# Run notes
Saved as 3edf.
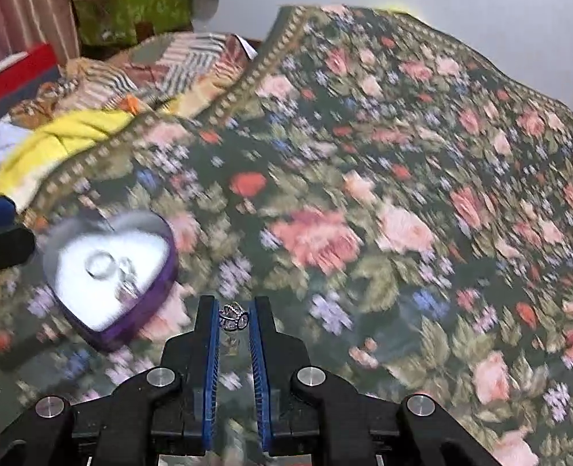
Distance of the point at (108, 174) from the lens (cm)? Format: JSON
{"answer_cm": 30.6}
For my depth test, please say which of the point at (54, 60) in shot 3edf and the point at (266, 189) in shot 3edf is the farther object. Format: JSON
{"answer": "point at (54, 60) in shot 3edf"}
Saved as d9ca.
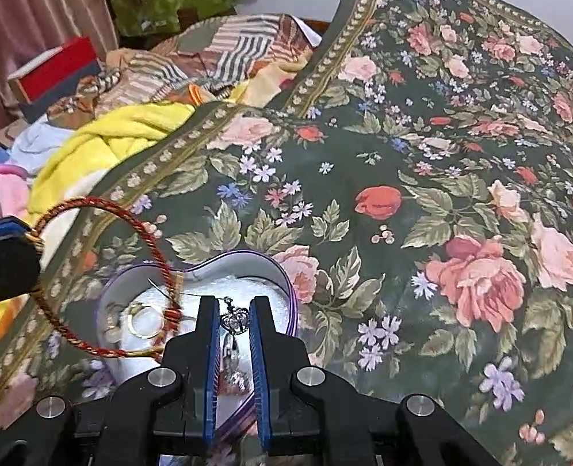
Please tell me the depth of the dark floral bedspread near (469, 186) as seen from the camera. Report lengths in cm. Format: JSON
{"answer_cm": 21.2}
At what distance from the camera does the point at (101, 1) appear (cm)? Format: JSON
{"answer_cm": 122.4}
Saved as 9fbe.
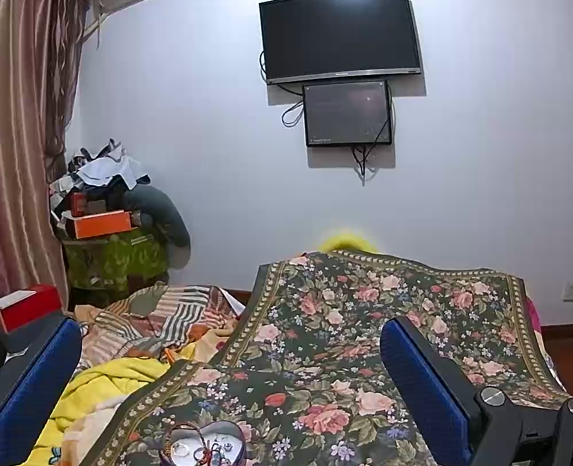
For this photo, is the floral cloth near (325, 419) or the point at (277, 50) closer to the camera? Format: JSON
{"answer": "floral cloth near (325, 419)"}
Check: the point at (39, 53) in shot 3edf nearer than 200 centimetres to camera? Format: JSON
{"answer": true}
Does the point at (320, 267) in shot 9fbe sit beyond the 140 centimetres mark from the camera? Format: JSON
{"answer": false}
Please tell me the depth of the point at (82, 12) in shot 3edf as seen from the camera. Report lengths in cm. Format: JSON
{"answer_cm": 121.7}
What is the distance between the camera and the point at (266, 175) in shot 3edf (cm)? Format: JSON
{"answer_cm": 29.5}
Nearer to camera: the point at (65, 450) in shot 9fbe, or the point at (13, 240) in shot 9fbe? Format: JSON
{"answer": "point at (65, 450) in shot 9fbe"}
